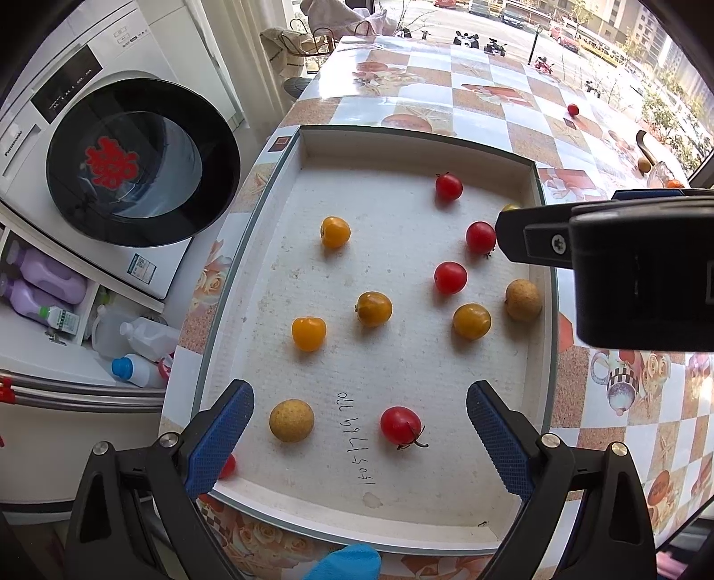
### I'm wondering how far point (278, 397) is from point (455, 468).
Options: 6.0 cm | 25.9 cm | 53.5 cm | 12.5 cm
12.5 cm

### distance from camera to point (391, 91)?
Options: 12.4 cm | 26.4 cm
26.4 cm

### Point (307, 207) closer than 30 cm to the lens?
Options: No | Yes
Yes

